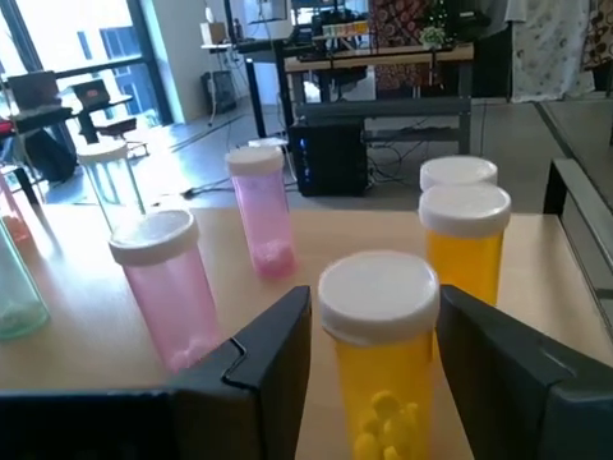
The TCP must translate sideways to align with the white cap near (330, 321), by 0.013 m left.
